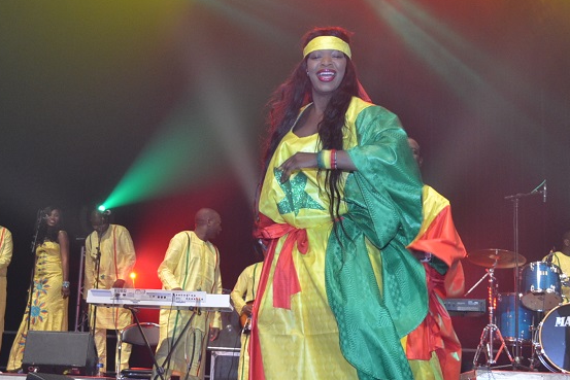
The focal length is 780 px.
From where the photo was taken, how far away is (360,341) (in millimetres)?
2836

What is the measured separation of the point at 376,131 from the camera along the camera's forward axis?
10.2 ft

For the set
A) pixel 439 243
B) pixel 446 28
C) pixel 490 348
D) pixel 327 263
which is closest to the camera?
pixel 327 263

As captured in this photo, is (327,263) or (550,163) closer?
(327,263)

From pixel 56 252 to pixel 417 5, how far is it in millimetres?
5746

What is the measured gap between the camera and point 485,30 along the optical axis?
34.7 feet

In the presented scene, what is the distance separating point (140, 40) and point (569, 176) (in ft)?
20.3

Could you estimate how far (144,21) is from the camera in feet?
35.5

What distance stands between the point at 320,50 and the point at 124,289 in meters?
3.58

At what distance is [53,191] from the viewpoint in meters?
10.7

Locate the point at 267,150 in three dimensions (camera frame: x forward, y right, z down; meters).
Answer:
(3.37, -0.08, -0.17)

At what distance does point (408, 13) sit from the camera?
34.9 ft

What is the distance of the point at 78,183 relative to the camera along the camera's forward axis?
1081 centimetres

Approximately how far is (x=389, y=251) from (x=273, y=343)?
23.1 inches

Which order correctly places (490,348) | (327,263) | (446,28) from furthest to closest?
(446,28) → (490,348) → (327,263)

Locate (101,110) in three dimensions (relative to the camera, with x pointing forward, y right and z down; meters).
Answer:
(10.89, -2.59, -1.12)

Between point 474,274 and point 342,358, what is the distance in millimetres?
8299

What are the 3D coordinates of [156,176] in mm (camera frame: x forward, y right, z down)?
(10919, -1823, -189)

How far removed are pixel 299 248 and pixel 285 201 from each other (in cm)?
20

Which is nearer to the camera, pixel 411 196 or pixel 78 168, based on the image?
pixel 411 196

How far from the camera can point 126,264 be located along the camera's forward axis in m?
8.97

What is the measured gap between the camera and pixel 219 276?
8.05 metres
